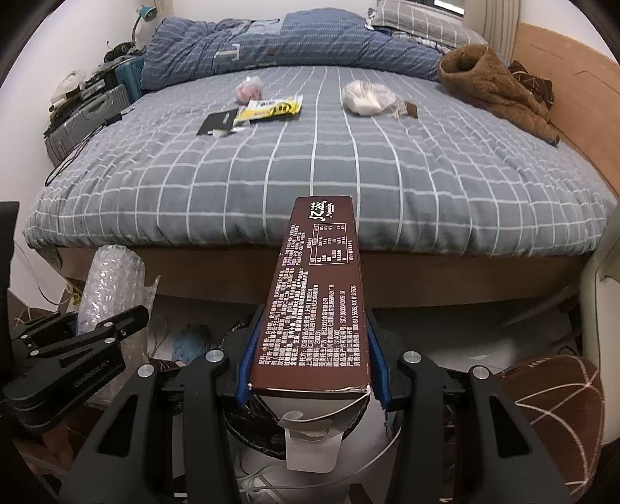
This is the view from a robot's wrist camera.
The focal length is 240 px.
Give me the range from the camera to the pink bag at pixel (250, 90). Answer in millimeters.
391 millimeters
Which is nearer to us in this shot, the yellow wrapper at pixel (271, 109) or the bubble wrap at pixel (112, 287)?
the bubble wrap
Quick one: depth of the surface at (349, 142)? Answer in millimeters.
276 millimeters
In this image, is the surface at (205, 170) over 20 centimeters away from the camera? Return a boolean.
true
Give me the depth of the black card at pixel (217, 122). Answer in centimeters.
35.5 centimeters
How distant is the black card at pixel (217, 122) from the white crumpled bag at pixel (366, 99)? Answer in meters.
0.267 meters
